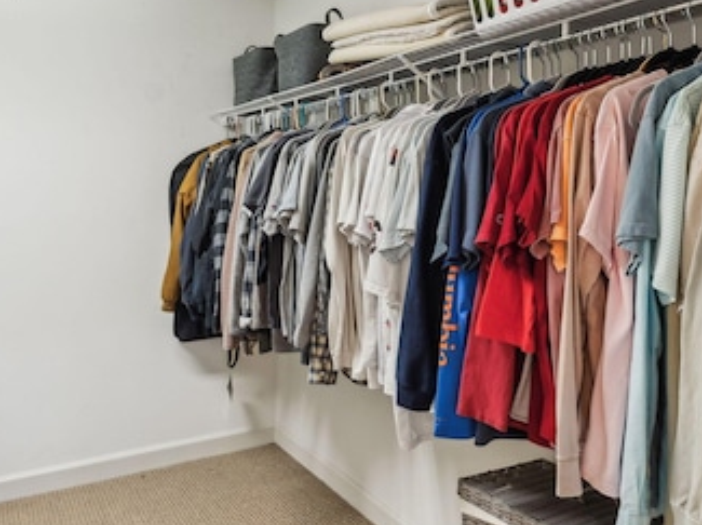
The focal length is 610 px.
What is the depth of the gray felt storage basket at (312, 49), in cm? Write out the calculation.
Endpoints: (338, 8), (278, 91)
Actual size ≈ 39.3 cm
Size in the image = √((338 − 278)² + (91 − 8)²) = 102 px
Depth = focal length × actual size ÷ size in the image = 610 × 39.3 ÷ 102 = 235.0 cm
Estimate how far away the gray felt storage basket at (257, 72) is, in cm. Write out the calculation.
Endpoints: (252, 46), (252, 101)
Actual size ≈ 25.3 cm
Size in the image = 101 − 46 = 55 px
Depth = focal length × actual size ÷ size in the image = 610 × 25.3 ÷ 55 = 280.6 cm
